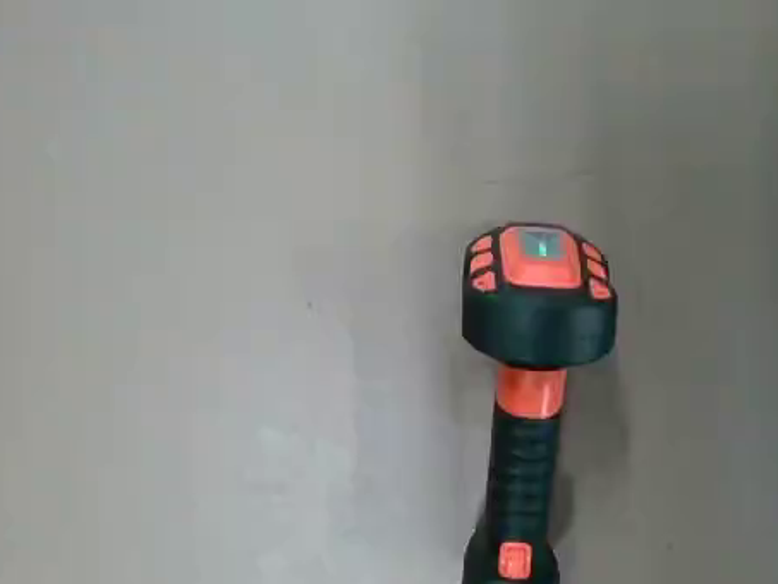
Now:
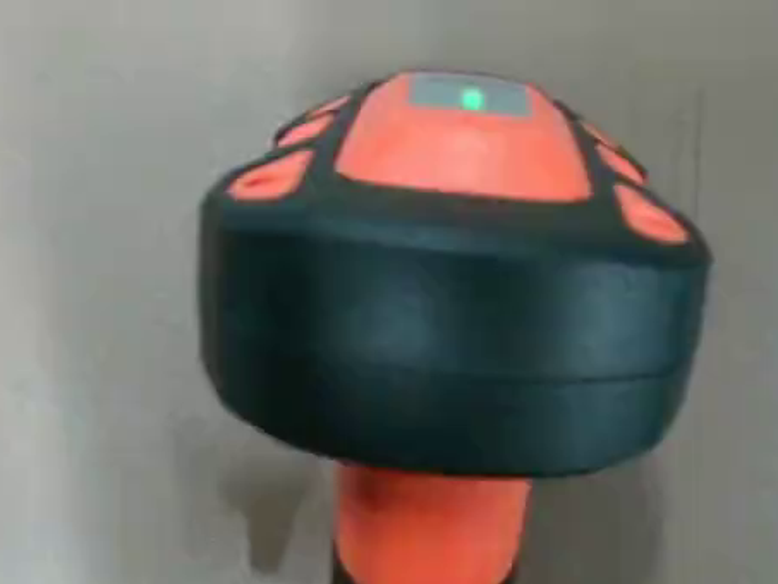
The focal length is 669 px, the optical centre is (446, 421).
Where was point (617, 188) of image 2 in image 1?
[590, 280]
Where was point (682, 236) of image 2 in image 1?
[609, 295]
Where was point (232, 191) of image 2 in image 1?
[474, 286]
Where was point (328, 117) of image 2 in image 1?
[490, 253]
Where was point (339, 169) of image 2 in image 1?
[504, 281]
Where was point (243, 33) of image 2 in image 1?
[441, 211]
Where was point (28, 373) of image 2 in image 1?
[345, 355]
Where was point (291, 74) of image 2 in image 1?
[460, 227]
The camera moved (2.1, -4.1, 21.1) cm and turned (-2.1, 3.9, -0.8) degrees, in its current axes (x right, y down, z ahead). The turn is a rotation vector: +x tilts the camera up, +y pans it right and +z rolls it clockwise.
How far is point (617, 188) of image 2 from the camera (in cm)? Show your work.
Same point in image 1: (590, 280)
Lens distortion: small
Corrected for the turn = (590, 280) rotated by (2.1, -3.9, 0.8) degrees = (546, 258)
Parallax in x = 546 - 617 = -71 px
Pixels from centre = 546 - 446 = 100 px
Depth = (focal length × move right - pixels from centre × move ahead) / parallax = (669 × 2.1 - 100 × 21.1) / (-71) = (1404.9 - 2110) / (-71) = -705.1 / (-71) = 9.9 cm
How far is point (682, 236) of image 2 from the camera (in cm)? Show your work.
Same point in image 1: (609, 295)
Lens distortion: small
Corrected for the turn = (609, 295) rotated by (2.1, -3.9, 0.8) degrees = (564, 273)
Parallax in x = 564 - 682 = -118 px
Pixels from centre = 564 - 446 = 118 px
Depth = (focal length × move right - pixels from centre × move ahead) / parallax = (669 × 2.1 - 118 × 21.1) / (-118) = (1404.9 - 2489.8) / (-118) = -1084.9 / (-118) = 9.2 cm
